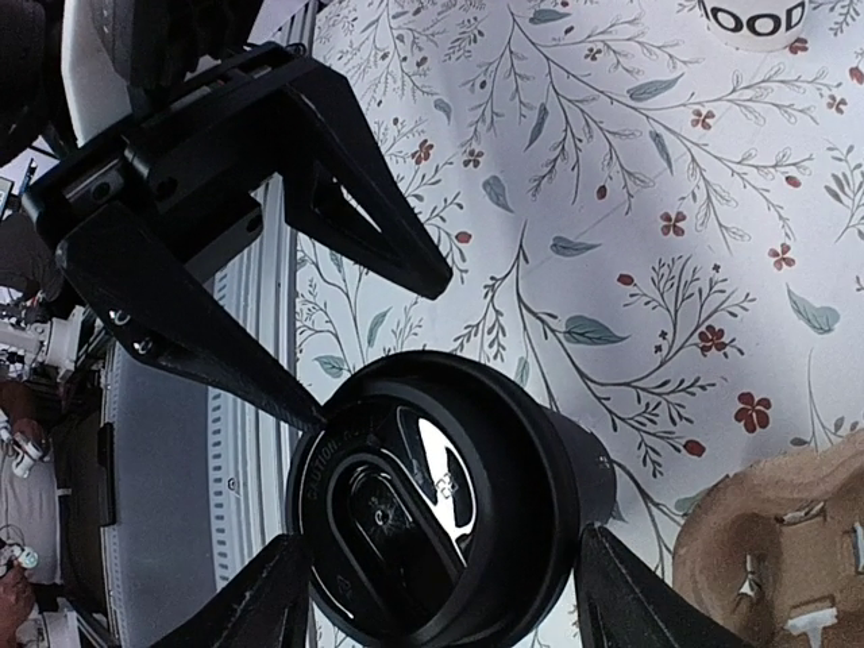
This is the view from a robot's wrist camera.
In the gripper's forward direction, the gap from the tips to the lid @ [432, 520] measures 0.4 inches.
